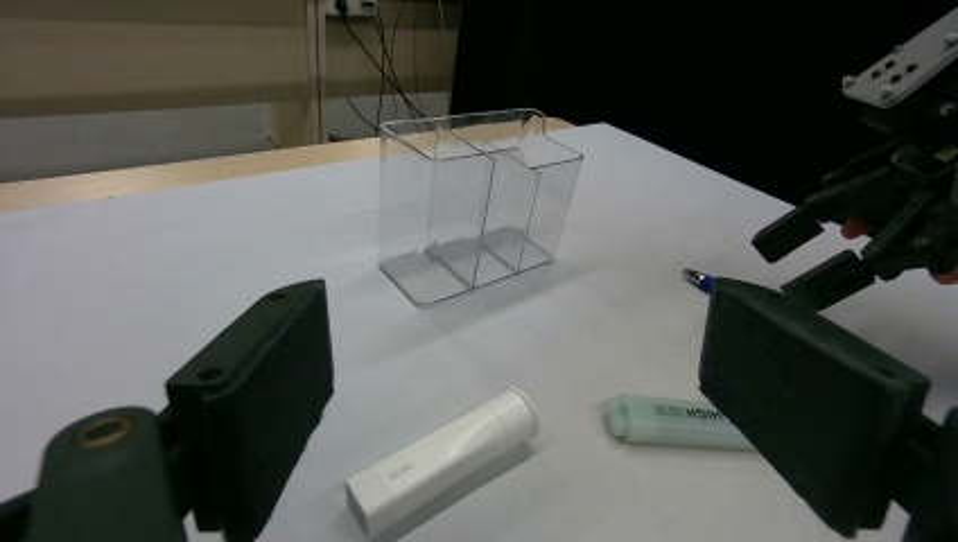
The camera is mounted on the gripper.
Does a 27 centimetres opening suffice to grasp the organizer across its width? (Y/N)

Y.

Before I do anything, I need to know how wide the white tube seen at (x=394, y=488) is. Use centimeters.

2.3

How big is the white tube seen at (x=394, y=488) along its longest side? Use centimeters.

8.8

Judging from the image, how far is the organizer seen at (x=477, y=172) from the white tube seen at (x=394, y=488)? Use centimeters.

16.9

